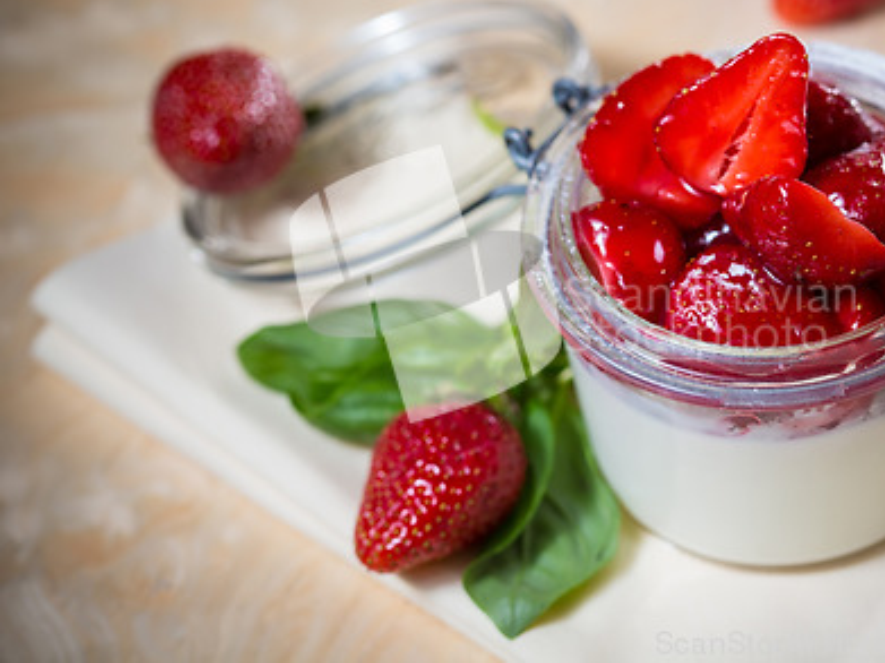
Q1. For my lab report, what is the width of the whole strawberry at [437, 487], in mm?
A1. 28 millimeters

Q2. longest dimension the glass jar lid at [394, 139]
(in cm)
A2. 10.9 centimeters

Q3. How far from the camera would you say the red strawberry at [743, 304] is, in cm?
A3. 37.2 centimeters

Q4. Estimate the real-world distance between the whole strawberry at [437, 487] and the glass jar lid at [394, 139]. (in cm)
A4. 15.2 centimeters

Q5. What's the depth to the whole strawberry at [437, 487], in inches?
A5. 16.0 inches

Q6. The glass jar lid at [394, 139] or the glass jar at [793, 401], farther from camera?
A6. The glass jar lid

